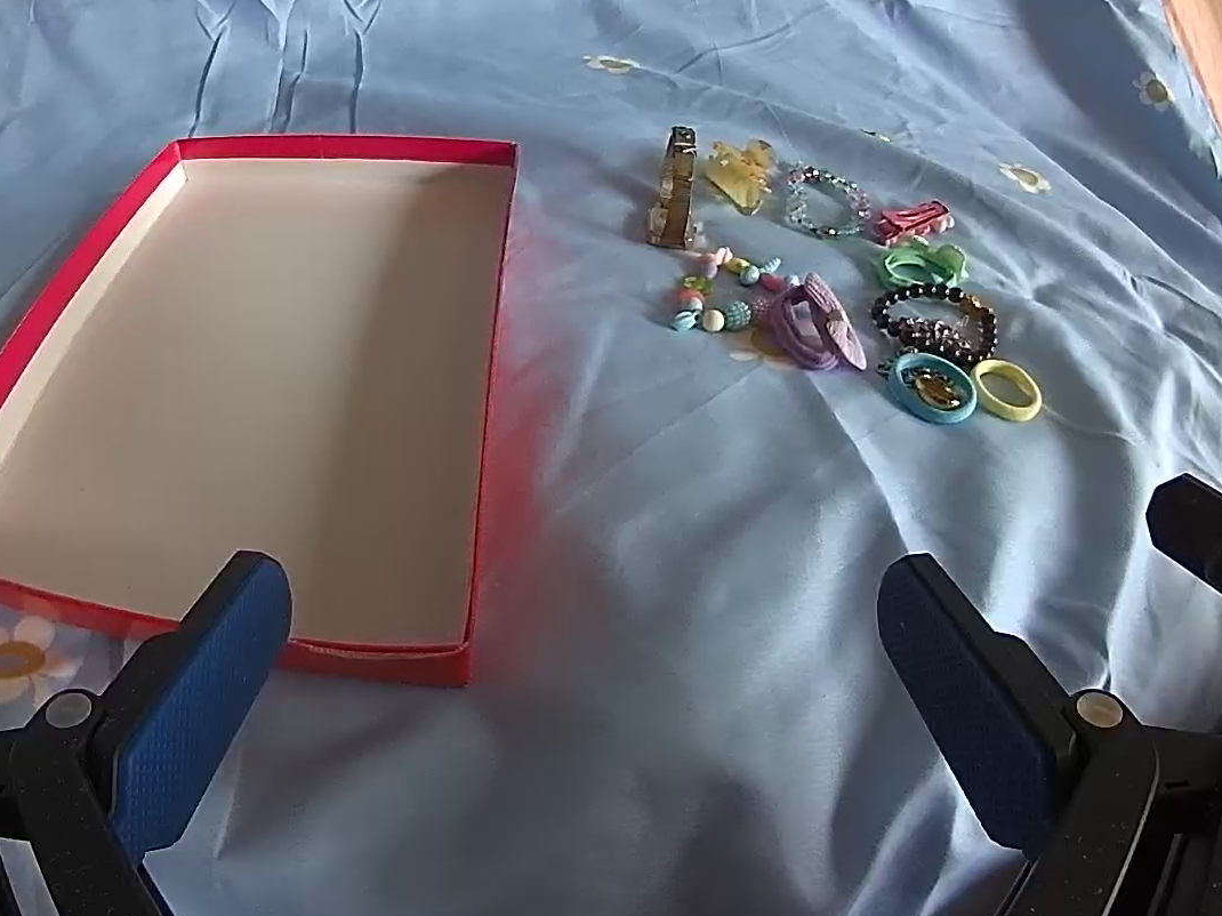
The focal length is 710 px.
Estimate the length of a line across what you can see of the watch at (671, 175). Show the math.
True size ≈ 6.1 cm
Edge pixels: (670, 248), (672, 129)
Size in pixels = √((672 - 670)² + (248 - 129)²) = 119 px
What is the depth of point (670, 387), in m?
0.273
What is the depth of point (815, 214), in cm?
38.3
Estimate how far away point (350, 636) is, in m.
0.192
